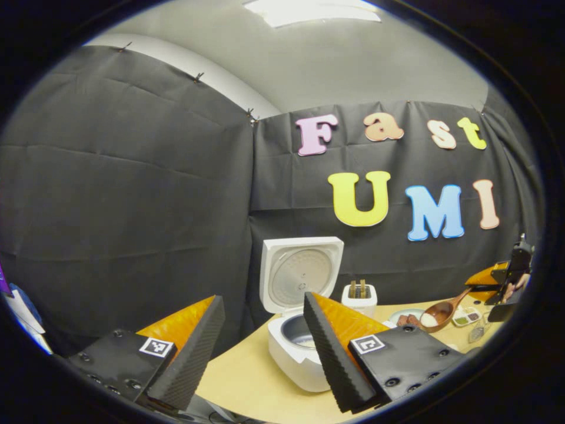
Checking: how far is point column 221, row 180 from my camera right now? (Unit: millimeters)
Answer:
1075 mm
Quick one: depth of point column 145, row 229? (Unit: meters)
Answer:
0.631 m
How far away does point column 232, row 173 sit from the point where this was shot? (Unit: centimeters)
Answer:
117.3 cm
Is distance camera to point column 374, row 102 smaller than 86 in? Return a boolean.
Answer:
true
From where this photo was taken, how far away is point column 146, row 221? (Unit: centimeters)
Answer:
64.0 cm
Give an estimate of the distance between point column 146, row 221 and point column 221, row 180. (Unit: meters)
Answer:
0.549 m
